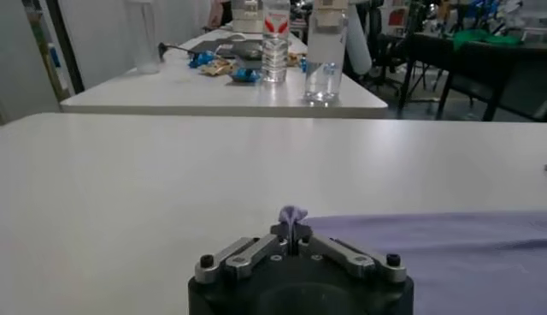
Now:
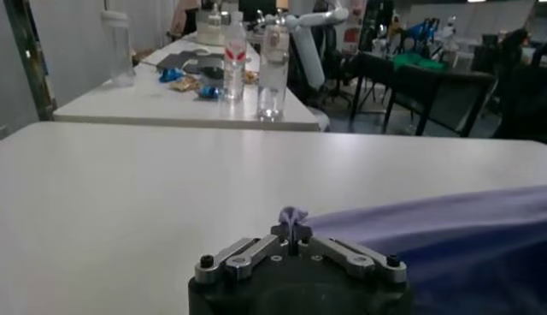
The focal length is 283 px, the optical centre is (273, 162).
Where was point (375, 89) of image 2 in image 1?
[426, 75]
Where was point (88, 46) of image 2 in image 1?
[127, 42]
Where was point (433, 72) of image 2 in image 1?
[506, 47]
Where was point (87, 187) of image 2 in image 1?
[69, 202]
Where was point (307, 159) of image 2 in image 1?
[384, 157]
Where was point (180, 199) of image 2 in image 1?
[199, 224]
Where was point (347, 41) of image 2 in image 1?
[392, 24]
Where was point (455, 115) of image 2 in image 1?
[534, 99]
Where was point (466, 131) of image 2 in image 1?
[545, 118]
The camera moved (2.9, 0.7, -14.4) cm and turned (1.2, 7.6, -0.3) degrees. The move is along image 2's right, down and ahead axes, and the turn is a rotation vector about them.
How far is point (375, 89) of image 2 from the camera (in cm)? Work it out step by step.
Same point in image 1: (426, 75)
Lens distortion: small
Corrected for the turn = (426, 75) rotated by (-1.2, -7.6, 0.3) degrees = (380, 87)
Shift in x = 380 − 375 = 5 px, too small to triangulate
Depth ≈ 431.0 cm
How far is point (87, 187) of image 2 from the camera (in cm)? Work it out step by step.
Same point in image 1: (69, 202)
Lens distortion: small
Corrected for the turn = (69, 202) rotated by (-1.2, -7.6, 0.3) degrees = (4, 212)
Shift in x = 4 − 87 = -83 px
Pixels from centre = 4 − 273 = -269 px
Depth = (focal length × move right − pixels from centre × move ahead) ÷ shift = (283 × 2.9 − (-269) × (-14.4)) ÷ (-83) = (820.7 − 3873.6) ÷ (-83) = -3052.9 ÷ (-83) = 36.8 cm
